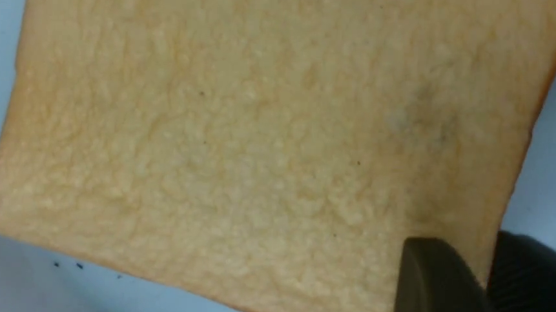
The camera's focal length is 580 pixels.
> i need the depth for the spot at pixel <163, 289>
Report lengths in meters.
0.153 m from the camera.
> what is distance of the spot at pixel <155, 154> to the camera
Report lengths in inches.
I'd estimate 5.0 in.
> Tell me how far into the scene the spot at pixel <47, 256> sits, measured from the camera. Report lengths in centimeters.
That's 15.6 cm.
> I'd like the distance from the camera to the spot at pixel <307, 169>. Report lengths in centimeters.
Close to 12.2 cm.
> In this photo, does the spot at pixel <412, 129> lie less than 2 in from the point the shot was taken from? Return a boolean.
False
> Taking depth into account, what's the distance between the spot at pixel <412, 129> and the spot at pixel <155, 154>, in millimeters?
roughly 54 mm
